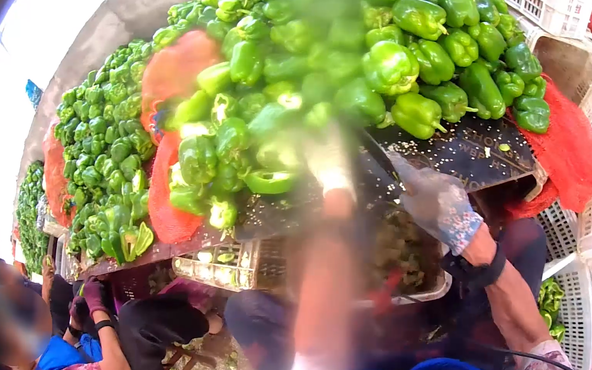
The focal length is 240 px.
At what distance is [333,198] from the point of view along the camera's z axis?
357mm

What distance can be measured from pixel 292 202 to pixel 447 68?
1.406ft

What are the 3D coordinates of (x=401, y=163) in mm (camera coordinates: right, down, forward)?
(204, -44, 428)

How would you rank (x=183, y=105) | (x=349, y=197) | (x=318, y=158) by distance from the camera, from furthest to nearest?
(x=183, y=105), (x=318, y=158), (x=349, y=197)

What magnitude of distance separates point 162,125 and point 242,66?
1.191ft

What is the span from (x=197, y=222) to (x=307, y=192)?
295 millimetres

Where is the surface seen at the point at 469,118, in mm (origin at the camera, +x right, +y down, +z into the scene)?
(383, -155, 413)

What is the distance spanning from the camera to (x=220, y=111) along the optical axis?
0.539 m

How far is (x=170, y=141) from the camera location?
0.606 meters

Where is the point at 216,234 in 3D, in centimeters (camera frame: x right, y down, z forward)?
(-18.9, 11.4, 53.2)

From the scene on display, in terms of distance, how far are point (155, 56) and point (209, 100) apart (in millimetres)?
319

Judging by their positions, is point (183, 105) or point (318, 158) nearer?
point (318, 158)

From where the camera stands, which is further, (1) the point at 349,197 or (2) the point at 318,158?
(2) the point at 318,158

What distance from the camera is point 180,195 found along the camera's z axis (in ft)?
1.699

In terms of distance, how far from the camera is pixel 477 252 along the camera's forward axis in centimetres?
21.0

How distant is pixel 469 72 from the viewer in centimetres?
38.2

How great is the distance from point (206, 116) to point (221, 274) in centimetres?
39.6

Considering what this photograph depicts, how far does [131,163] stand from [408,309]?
1.035 meters

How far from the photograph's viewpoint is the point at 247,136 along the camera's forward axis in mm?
466

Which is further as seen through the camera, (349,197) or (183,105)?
(183,105)

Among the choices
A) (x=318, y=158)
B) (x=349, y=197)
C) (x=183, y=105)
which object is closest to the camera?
(x=349, y=197)

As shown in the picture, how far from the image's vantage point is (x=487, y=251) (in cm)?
20.9

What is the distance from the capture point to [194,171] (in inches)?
17.75
